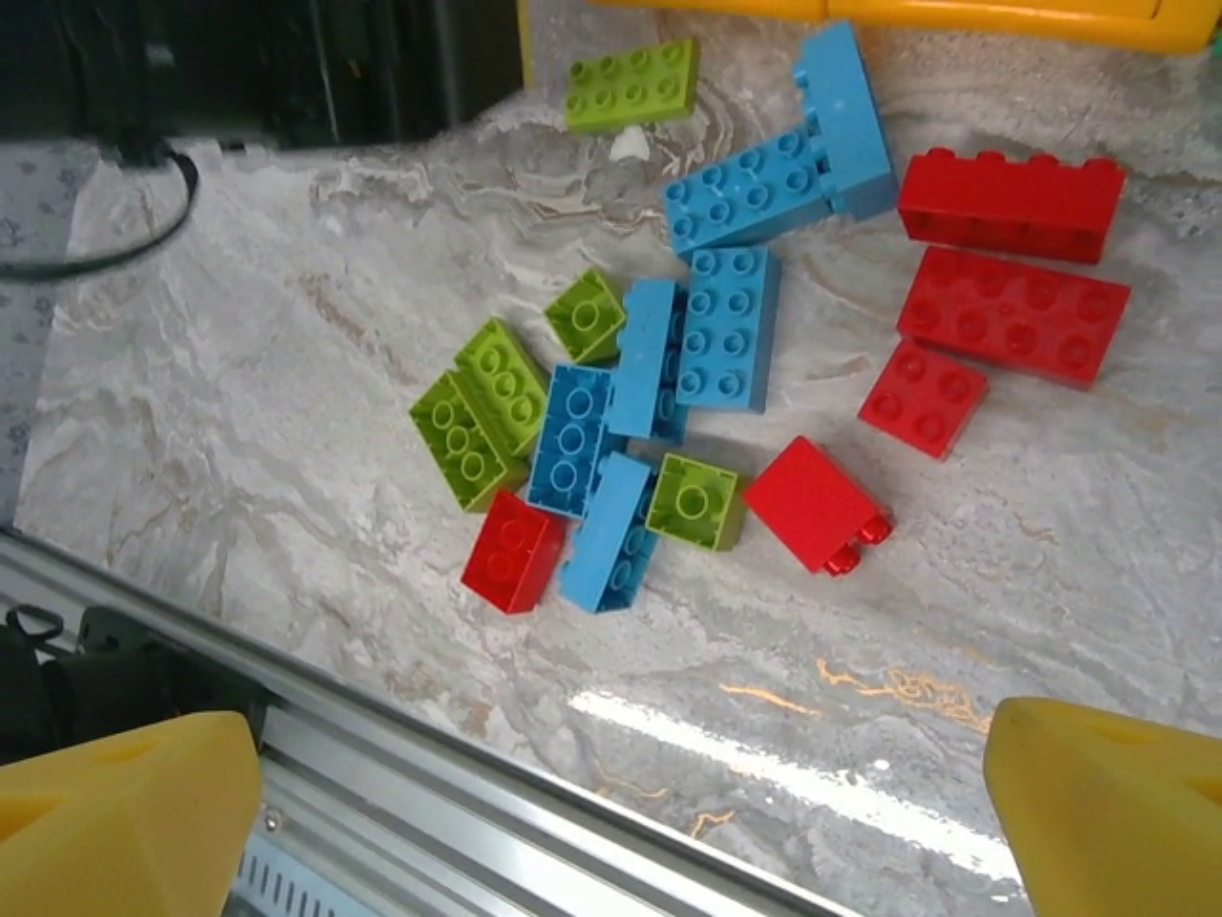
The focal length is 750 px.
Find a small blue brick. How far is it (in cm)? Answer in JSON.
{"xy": [575, 440], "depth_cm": 32.8}
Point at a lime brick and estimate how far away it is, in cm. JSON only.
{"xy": [646, 85], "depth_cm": 33.5}
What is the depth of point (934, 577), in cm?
26.6
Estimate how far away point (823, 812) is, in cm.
27.7
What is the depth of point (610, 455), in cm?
30.0
